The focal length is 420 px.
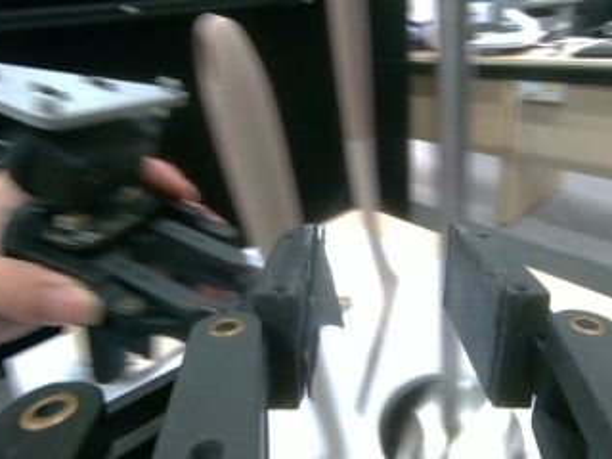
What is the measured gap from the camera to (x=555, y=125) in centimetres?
148.7

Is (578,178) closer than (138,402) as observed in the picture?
No

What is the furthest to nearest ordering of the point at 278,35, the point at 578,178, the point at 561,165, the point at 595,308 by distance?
the point at 578,178 > the point at 561,165 > the point at 278,35 > the point at 595,308

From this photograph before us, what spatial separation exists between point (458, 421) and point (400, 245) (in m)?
0.32

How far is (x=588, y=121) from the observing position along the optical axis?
139.2 centimetres

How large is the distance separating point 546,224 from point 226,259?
193.2 centimetres

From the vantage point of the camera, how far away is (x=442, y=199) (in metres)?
0.24

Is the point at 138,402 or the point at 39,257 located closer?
the point at 138,402

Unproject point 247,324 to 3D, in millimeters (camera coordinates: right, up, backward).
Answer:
(-9, -16, -70)

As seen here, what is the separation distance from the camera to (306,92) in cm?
128.6

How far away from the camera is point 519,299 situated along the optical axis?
6.7 centimetres

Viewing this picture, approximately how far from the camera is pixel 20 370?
1.704 ft

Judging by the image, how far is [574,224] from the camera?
1.73 meters

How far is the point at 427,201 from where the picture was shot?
213.6 cm

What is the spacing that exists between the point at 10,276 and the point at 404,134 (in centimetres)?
151.2

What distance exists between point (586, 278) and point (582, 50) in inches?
32.54

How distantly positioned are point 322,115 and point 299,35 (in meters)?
0.26

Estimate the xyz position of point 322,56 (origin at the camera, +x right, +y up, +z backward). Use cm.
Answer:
(5.2, 52.9, -126.9)

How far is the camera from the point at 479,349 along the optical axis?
0.257 ft

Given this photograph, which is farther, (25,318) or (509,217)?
(509,217)

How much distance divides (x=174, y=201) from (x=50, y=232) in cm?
5.5

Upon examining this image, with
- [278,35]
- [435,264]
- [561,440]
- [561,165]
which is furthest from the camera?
[561,165]

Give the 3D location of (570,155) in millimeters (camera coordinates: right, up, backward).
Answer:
(1009, 281, -1488)
